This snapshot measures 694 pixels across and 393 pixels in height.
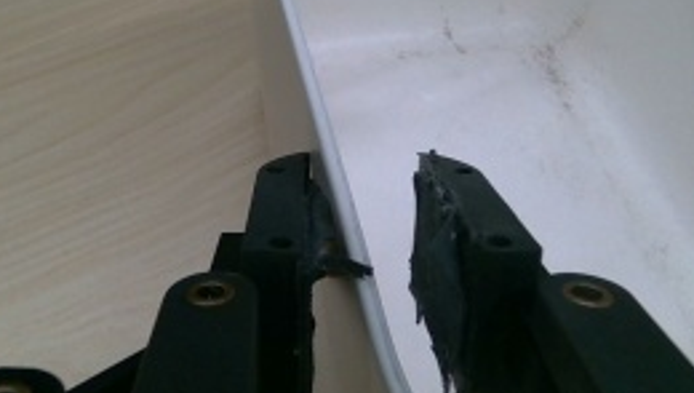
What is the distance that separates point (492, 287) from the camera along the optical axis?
3.06 inches

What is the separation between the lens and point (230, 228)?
0.243m

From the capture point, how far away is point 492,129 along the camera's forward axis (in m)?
0.273

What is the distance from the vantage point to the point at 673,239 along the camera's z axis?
0.246m

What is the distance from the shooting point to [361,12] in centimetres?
29.3

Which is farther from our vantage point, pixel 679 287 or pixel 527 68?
pixel 527 68

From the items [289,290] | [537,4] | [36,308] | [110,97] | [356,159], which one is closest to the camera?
[289,290]

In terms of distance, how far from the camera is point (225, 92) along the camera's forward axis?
288 mm

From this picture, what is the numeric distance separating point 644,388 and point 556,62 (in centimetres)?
27.1

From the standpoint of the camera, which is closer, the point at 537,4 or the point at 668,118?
the point at 668,118

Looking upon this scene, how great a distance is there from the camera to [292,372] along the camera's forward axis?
0.079 meters

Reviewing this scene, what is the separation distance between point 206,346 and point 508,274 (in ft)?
0.130

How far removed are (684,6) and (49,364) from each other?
297mm

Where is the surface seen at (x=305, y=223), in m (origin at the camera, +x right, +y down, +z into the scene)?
(-0.006, 0.004, 0.088)

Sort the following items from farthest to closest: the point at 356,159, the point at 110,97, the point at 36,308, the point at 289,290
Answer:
1. the point at 110,97
2. the point at 356,159
3. the point at 36,308
4. the point at 289,290

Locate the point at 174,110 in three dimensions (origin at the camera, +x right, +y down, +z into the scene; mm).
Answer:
(-85, -42, 279)

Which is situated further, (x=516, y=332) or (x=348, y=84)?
(x=348, y=84)

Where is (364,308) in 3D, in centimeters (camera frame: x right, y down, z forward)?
(0.2, 1.6, 8.3)

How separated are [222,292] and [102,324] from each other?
0.167m

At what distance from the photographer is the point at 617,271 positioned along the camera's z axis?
0.236m

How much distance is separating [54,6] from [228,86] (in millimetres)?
122

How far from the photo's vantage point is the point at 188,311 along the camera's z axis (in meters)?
0.067

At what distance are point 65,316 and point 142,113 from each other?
4.16 inches
